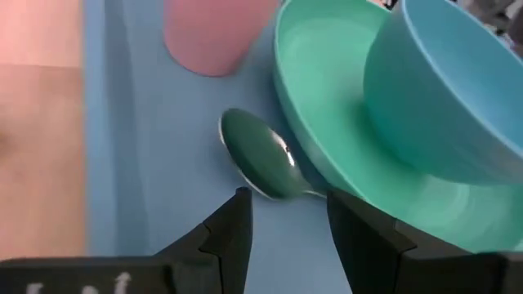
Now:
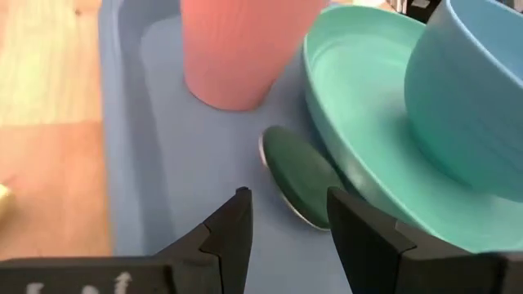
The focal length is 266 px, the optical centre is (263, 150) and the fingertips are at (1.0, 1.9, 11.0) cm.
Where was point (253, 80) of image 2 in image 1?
[228, 52]
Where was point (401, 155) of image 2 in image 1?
[356, 137]
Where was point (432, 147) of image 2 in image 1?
[382, 133]
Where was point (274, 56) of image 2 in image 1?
[247, 33]
